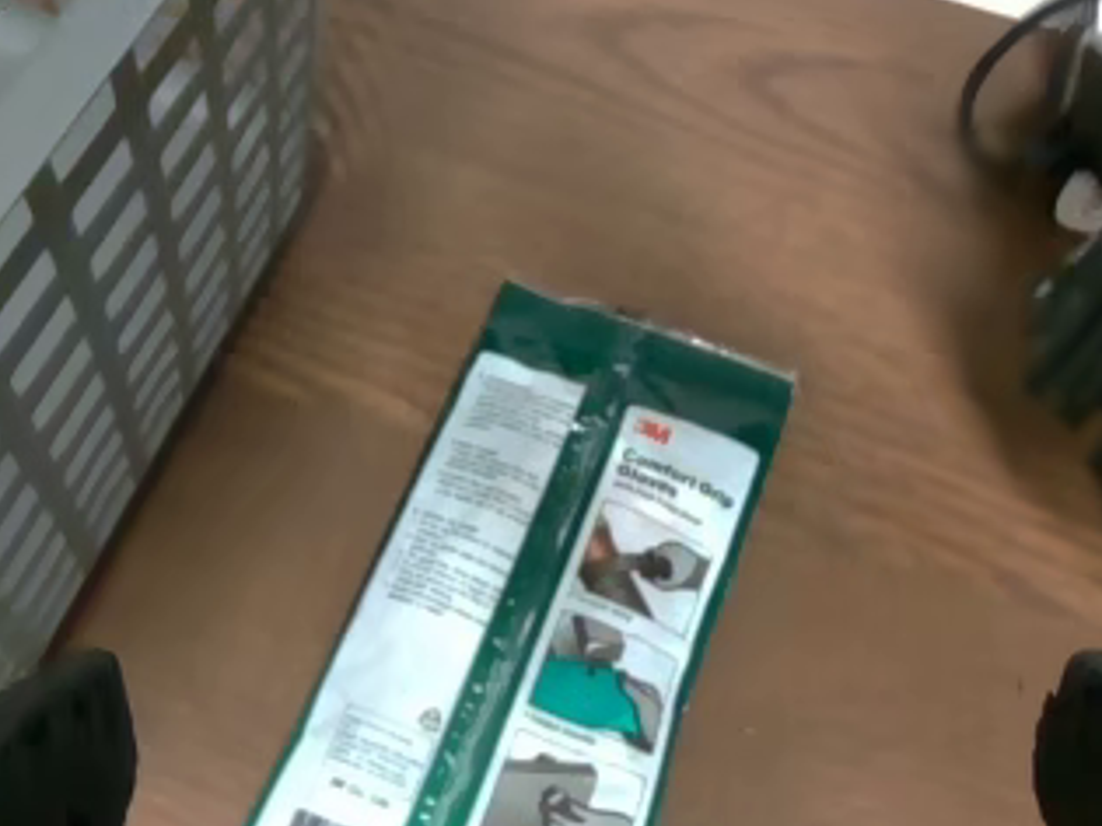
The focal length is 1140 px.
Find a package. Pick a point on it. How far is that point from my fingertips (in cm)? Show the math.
Where the fingertips would meet: at (566, 714), depth ≈ 9.5 cm
Package: at (467, 789), depth ≈ 40.8 cm
Forward = object depth − fingertip depth = 40.8 − 9.5 = 31.3 cm
Right of the fingertips ≈ -3.9 cm
Down from the fingertips ≈ 13.8 cm
Distance = √(forward² + right² + down²) = √(31.3² + (-3.9)² + 13.8²) = 34.4 cm
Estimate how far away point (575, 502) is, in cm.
46.8
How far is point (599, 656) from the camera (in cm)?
44.0
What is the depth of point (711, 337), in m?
0.529
